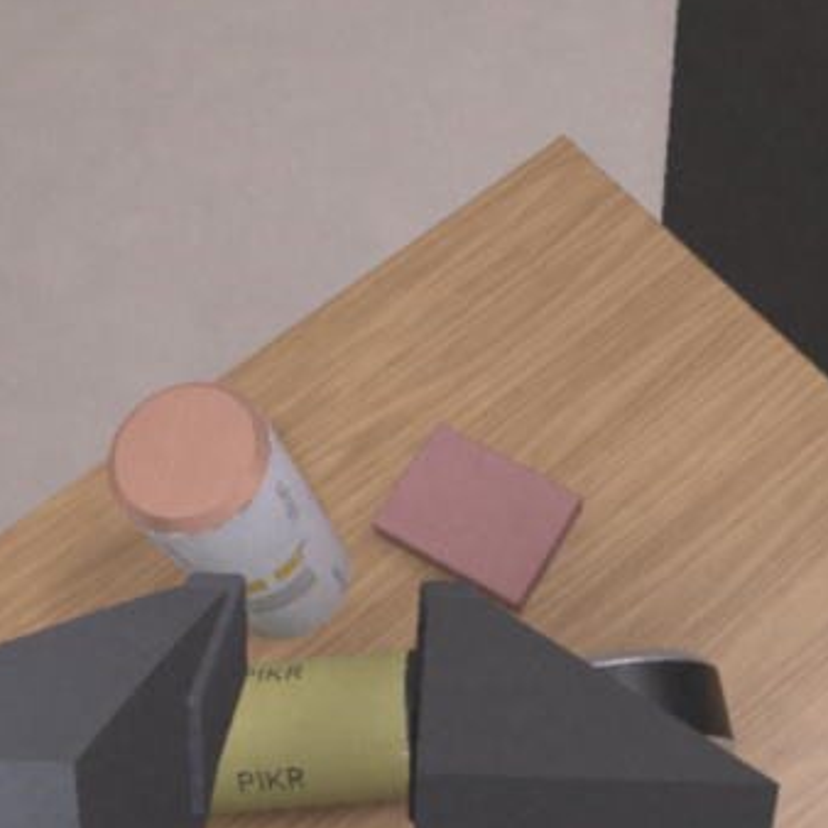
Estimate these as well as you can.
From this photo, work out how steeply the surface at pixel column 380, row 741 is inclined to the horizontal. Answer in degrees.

Around 24°

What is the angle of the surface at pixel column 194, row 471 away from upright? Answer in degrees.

Around 90°

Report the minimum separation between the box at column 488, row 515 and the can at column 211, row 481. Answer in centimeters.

Around 1.4 centimeters

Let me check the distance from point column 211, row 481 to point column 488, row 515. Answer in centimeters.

Around 14.2 centimeters

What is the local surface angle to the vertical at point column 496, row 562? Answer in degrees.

Around 90°

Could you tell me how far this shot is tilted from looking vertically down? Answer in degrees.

Around 27°

